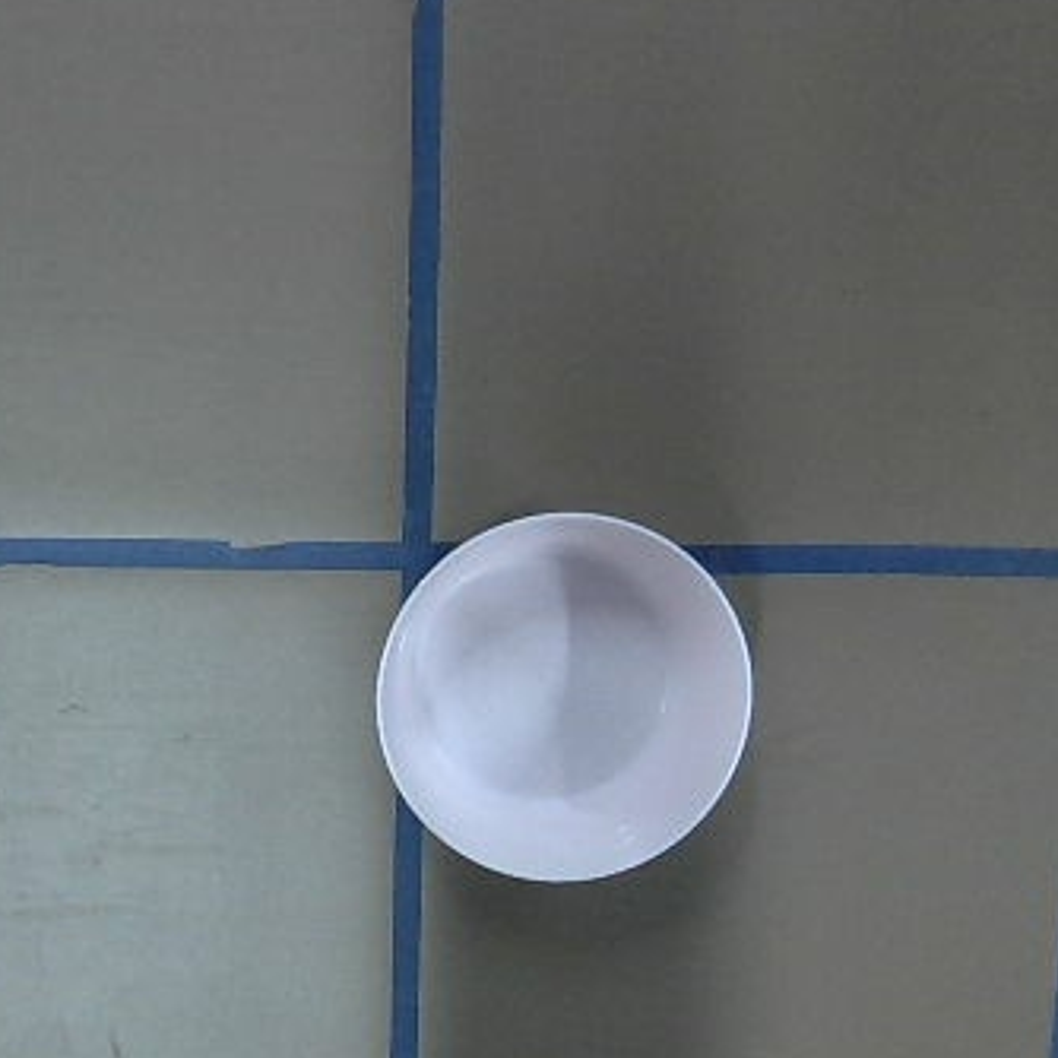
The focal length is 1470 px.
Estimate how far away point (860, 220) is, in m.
0.48
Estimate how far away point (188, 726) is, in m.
0.51
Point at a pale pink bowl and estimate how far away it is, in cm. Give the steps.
Position in the image: (565, 698)
Edges: (375, 698), (752, 698)
Span in pixels = 752 - 375 = 377 px
Real span ~ 11.9 cm
Depth = focal length * real span / span in pixels = 1470 * 11.9 / 377 = 46.4 cm
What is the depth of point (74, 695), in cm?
50.8
